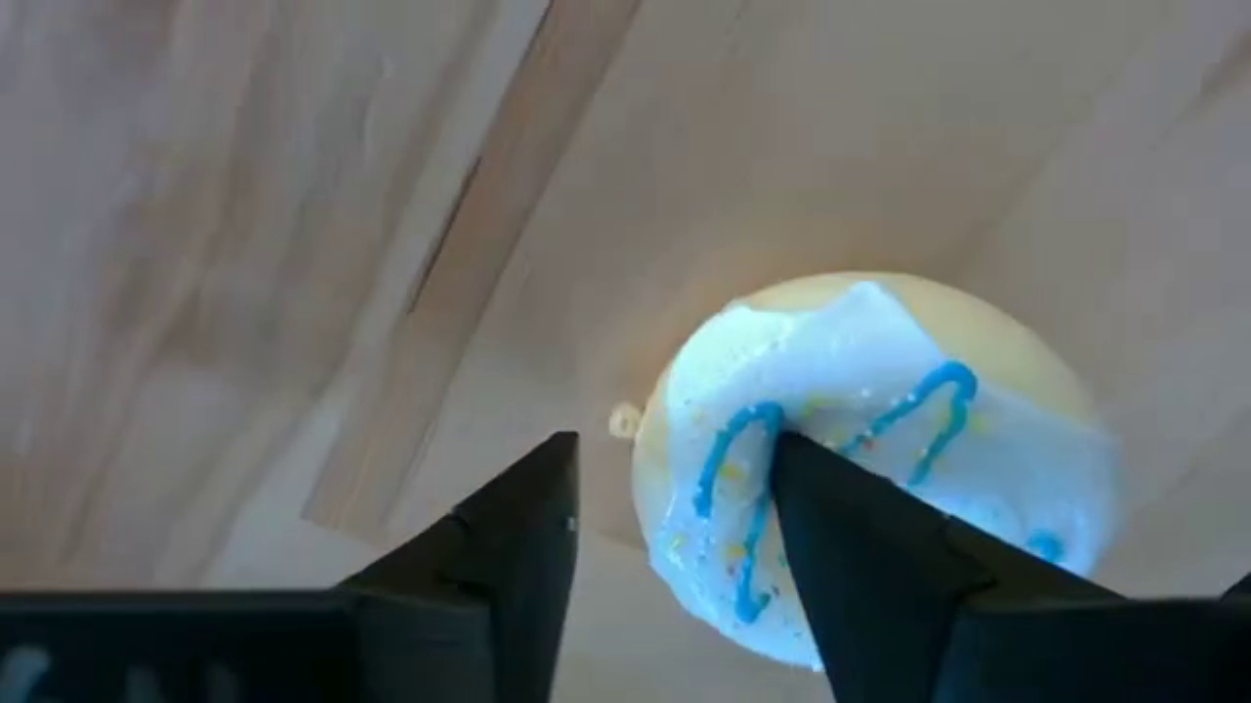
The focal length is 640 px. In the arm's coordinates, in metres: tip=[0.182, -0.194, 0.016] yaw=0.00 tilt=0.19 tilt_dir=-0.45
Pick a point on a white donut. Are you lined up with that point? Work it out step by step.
White donut: pixel (733, 459)
Where the gripper would land: (688, 468)
Error right in the picture ≈ 0.005 m
Error up in the picture ≈ 0.006 m
Picture right, in the arm's axes = (cos(yaw), sin(yaw)) = (cos(0.00), sin(0.00)) = (1.000, 0.000)
Picture up, in the arm's axes = (-sin(yaw), cos(yaw)) = (0.000, 1.000)
Move = error right × picture right + error up × picture up = 0.005 × (1.000, 0.000) + 0.006 × (0.000, 1.000) = (0.005, 0.006) m
New position = tip + move = (0.182, -0.194) + (0.005, 0.006) = (0.187, -0.188) m
Distance to move = √(0.005² + 0.006²) = 0.008 m
Lined up (within 0.02 m)? 0.008 < 0.02, so yes
